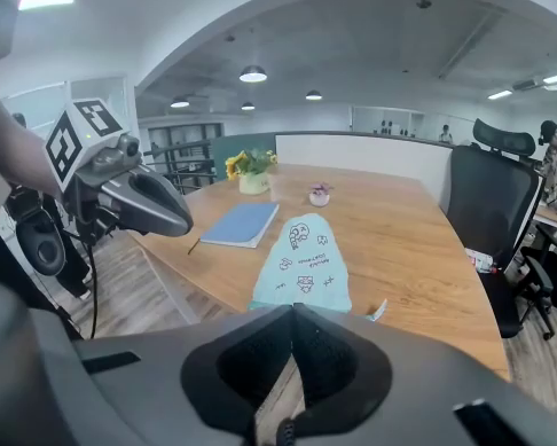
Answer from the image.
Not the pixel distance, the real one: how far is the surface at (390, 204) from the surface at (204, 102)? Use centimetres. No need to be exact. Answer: 582cm
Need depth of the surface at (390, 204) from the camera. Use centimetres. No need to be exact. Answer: 52cm
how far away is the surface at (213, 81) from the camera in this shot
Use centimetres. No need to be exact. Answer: 377cm
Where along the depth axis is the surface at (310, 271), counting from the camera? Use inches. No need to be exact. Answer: 10in
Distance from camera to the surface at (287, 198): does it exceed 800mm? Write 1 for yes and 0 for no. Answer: 0
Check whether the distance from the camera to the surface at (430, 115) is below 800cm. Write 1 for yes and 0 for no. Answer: 1
